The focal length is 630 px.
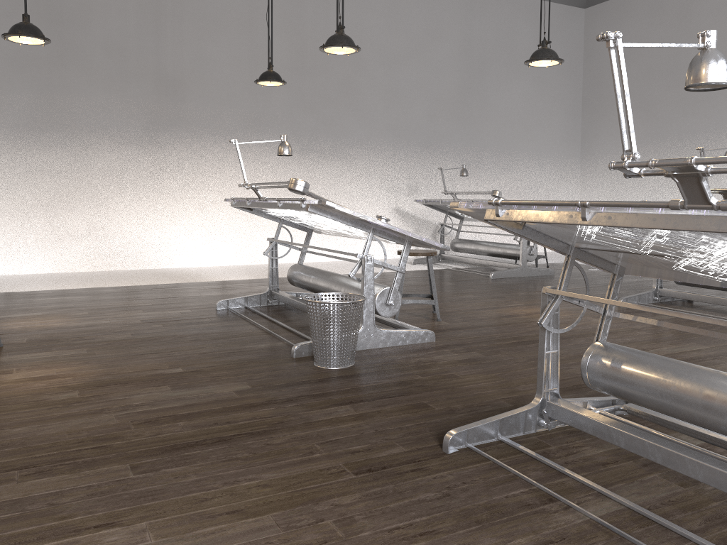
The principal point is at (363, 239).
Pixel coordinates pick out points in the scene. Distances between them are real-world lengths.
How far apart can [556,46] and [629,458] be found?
10.0 meters

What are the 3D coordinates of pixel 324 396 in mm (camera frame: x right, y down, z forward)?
(-180, 729, 2925)

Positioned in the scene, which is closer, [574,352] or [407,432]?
[407,432]

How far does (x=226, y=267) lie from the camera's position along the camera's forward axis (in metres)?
8.28

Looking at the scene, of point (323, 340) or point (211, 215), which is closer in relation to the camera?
point (323, 340)

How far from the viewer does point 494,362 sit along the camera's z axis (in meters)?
3.57

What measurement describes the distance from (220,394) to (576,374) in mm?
1847

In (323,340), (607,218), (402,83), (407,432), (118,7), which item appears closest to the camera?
(607,218)

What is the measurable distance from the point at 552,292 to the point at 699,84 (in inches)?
37.6

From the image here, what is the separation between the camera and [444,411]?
2.73 metres

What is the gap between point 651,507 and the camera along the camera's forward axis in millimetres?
1891

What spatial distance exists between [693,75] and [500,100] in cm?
917

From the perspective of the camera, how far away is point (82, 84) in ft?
24.9

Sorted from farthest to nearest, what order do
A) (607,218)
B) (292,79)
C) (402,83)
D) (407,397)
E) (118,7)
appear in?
(402,83) → (292,79) → (118,7) → (407,397) → (607,218)

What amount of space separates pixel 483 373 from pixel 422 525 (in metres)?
1.63

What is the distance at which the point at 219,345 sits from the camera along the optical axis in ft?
12.9

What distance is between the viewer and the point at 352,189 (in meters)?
9.36

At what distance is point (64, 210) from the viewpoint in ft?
24.9

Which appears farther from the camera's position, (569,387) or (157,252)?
(157,252)

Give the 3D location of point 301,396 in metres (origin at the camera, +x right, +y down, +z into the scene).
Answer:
(-0.29, 0.73, 2.92)

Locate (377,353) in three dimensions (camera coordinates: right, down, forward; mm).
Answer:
(82, 679, 3739)

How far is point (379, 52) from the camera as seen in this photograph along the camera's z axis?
943 cm

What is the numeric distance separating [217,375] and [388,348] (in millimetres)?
1097
